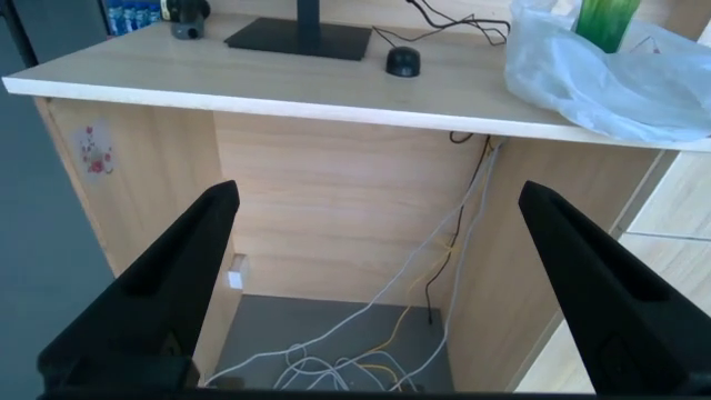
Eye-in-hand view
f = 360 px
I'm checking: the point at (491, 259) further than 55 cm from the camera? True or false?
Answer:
true
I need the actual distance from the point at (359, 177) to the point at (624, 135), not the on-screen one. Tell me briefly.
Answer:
approx 66.3 cm
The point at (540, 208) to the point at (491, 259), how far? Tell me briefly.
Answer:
Estimated: 83.2 cm.
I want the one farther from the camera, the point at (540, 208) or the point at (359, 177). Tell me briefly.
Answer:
The farther one is the point at (359, 177).
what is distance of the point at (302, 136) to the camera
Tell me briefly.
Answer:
It's roughly 91.7 cm from the lens.
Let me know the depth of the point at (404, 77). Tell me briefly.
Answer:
Approximately 51.2 cm.
